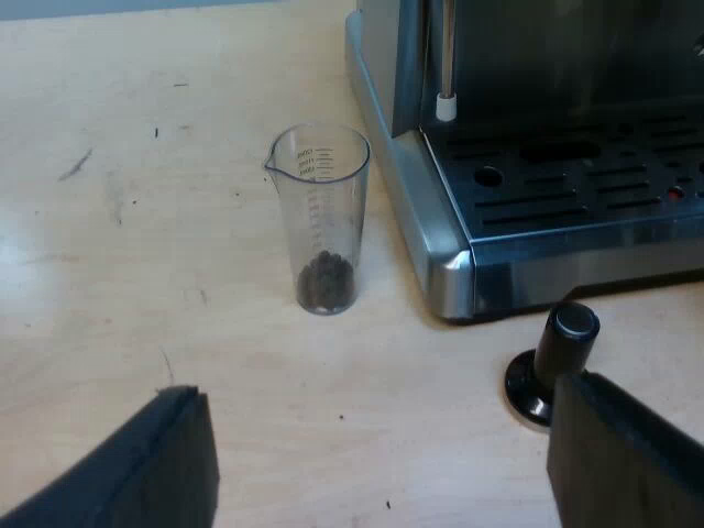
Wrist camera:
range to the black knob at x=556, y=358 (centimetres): 34.2
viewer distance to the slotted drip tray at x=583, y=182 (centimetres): 42.6
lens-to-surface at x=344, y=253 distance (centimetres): 38.5
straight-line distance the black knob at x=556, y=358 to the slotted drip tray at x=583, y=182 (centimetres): 13.8
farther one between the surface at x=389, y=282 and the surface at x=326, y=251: surface at x=389, y=282
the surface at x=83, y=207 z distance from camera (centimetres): 48.9
